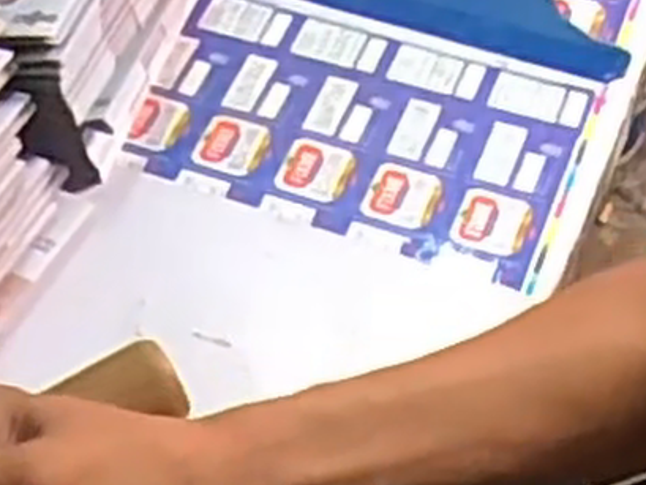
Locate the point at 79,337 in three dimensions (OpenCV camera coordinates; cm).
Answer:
(-11.6, 4.5, 56.8)

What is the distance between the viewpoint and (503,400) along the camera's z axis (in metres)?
0.419

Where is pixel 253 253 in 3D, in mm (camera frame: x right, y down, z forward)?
(-35, 6, 600)

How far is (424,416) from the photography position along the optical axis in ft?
1.357

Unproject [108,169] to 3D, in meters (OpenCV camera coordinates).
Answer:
(-0.113, -0.038, 0.629)

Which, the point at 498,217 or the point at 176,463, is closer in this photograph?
the point at 176,463

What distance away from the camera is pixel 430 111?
0.643 m

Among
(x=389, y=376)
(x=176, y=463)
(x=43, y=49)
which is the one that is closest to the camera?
(x=176, y=463)

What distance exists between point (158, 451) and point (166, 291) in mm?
214

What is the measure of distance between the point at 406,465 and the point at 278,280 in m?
0.198

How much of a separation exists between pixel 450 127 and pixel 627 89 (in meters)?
0.099

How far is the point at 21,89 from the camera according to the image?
0.572m

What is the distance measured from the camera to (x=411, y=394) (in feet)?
1.376

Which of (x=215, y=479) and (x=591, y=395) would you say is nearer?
(x=215, y=479)

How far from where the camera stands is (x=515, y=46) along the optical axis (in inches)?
26.29

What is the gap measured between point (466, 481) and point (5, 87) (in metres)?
0.296

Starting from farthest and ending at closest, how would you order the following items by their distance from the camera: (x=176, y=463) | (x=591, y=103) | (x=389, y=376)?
(x=591, y=103) > (x=389, y=376) > (x=176, y=463)

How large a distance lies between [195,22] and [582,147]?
23.9cm

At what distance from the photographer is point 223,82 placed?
667 mm

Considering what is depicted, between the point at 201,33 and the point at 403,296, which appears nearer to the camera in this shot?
the point at 403,296

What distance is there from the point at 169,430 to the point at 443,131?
0.299 m

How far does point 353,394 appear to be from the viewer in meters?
0.416

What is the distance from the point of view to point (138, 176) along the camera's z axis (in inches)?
24.81
